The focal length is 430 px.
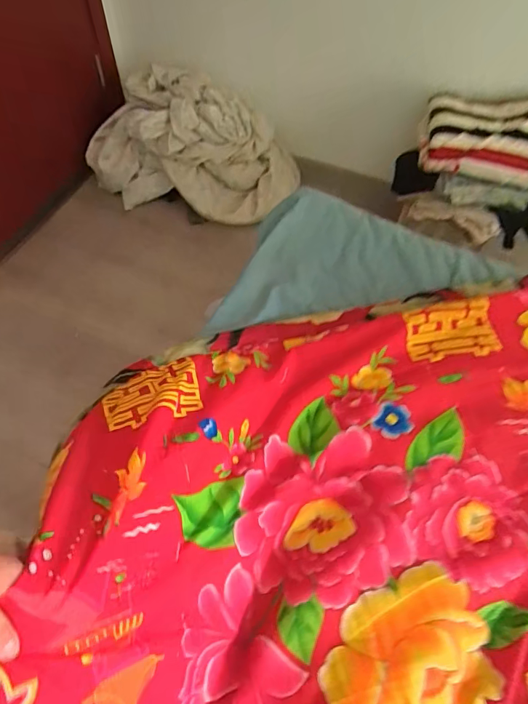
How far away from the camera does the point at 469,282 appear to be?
0.876m

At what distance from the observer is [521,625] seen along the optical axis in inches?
22.33

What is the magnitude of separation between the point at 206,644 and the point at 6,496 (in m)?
0.761

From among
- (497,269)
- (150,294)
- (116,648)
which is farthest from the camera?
(150,294)

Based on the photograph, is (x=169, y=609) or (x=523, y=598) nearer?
(x=169, y=609)

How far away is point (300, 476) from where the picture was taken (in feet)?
2.035

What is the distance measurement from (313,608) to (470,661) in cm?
20.1

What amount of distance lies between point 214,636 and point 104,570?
200 millimetres

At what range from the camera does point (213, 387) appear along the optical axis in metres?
0.657

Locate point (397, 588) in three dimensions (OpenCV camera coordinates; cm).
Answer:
(16.5, 29.6, 54.9)

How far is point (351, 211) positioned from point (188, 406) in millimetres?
572

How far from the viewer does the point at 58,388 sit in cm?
117.8

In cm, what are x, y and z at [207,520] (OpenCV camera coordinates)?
(-7.3, 21.4, 54.1)

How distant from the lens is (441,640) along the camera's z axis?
1.699 feet

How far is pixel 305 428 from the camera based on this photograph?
0.684 meters

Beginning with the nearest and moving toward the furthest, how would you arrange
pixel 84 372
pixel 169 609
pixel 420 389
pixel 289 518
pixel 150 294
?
pixel 169 609 → pixel 289 518 → pixel 420 389 → pixel 84 372 → pixel 150 294

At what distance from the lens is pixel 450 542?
59.5 cm

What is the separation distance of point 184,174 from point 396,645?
132.1 centimetres

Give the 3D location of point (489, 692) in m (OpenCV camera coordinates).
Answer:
(0.261, 0.397, 0.518)

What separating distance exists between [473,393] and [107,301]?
105.4cm

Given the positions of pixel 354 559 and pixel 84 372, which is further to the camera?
pixel 84 372

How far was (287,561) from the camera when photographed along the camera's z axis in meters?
0.575

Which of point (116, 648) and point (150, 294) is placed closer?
point (116, 648)
